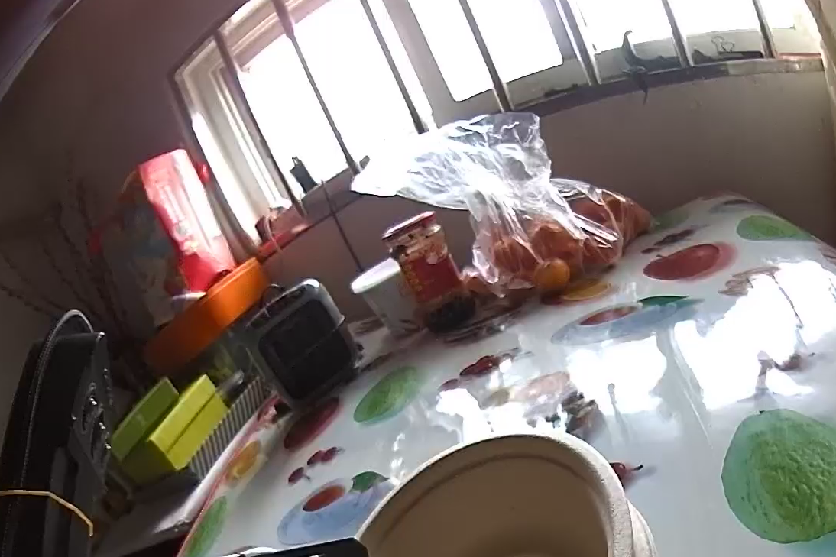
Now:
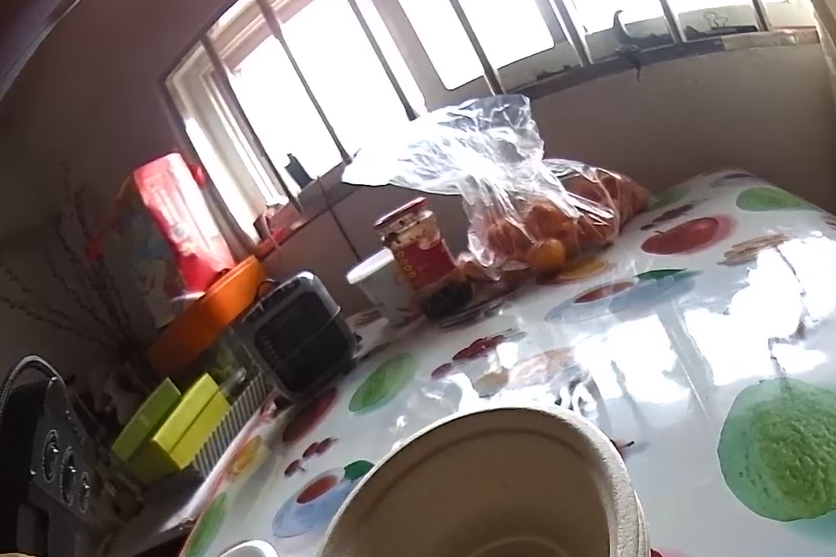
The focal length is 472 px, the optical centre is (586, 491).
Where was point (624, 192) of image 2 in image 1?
[628, 214]
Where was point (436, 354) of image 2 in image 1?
[441, 369]
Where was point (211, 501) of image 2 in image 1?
[209, 504]
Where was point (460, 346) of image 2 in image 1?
[465, 362]
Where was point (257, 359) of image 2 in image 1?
[260, 364]
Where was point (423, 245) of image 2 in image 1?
[431, 259]
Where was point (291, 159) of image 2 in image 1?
[296, 162]
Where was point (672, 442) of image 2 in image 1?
[677, 467]
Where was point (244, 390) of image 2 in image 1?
[242, 394]
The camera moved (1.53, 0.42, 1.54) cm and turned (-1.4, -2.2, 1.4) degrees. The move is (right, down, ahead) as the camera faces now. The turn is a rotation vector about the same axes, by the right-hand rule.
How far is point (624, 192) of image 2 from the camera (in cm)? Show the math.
Same point in image 1: (628, 214)
Lens distortion: too large to triangulate
Estimated depth ≈ 46.7 cm
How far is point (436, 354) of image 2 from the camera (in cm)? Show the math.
Same point in image 1: (441, 369)
Lens distortion: too large to triangulate
Estimated depth ≈ 41.1 cm
